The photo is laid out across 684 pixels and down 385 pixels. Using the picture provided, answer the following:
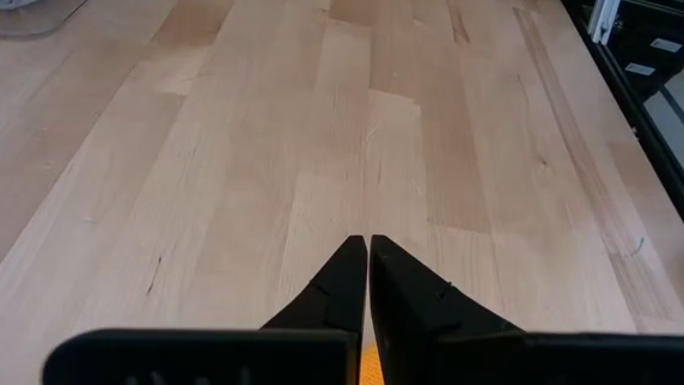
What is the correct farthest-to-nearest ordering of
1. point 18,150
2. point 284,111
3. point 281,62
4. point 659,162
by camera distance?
point 659,162 → point 281,62 → point 284,111 → point 18,150

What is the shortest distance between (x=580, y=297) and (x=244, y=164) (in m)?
0.247

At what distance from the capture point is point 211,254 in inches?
8.78

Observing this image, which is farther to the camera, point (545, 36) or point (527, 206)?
point (545, 36)

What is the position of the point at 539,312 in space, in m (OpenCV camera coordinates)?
(0.127, 0.077, 0.251)

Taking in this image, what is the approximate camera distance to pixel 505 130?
0.356 meters

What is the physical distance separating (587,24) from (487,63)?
226 millimetres

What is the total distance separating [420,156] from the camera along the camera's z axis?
0.311 meters

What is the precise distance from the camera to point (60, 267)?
0.200m

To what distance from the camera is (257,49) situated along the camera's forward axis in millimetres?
343

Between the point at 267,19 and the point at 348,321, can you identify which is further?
the point at 267,19

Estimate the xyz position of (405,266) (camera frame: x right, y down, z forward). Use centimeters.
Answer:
(1.3, 1.6, 8.2)

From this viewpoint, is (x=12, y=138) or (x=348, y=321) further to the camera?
(x=12, y=138)

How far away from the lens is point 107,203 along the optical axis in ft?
0.741

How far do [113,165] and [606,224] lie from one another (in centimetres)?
36.9

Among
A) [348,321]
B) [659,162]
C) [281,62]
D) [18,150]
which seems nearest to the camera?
[348,321]

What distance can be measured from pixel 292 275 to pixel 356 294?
16.4cm

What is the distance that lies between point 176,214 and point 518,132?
30.0 cm

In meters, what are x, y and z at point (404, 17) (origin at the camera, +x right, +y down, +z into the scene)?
(0.071, -0.199, 0.437)

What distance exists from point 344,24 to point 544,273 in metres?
0.298

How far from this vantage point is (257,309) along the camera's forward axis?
211mm

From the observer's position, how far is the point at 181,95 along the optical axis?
0.290m

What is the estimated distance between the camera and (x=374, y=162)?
0.969ft
